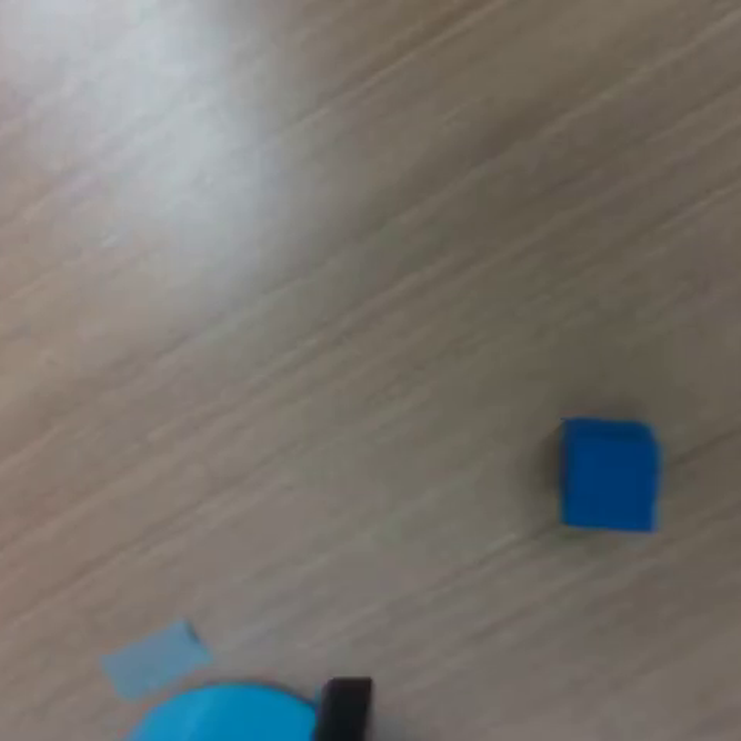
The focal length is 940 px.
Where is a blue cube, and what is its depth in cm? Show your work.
Location: (610, 466)
Edges: (605, 528), (612, 421)
Span in pixels = sqrt((612 - 605)**2 + (528 - 421)**2) = 107 px
Physical span ~ 3.2 cm
Depth = focal length * physical span / span in pixels = 940 * 3.2 / 107 = 28.1 cm
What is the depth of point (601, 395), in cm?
28.4
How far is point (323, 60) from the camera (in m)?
0.269
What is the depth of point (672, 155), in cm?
27.0
